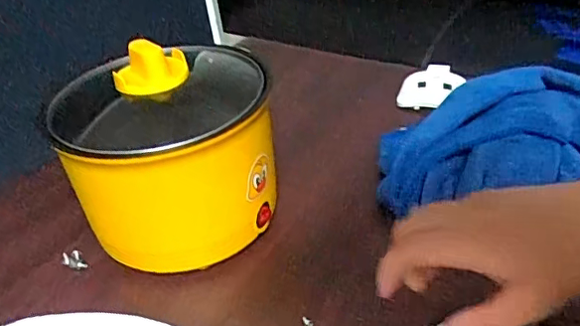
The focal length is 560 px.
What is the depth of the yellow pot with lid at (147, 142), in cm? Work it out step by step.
Opposite edges: (146, 38), (146, 271)
True size ≈ 18.8 cm
Size in pixels = 271 − 38 = 233 px
Distance = focal length × true size ÷ size in pixels = 560 × 18.8 ÷ 233 = 45.2 cm
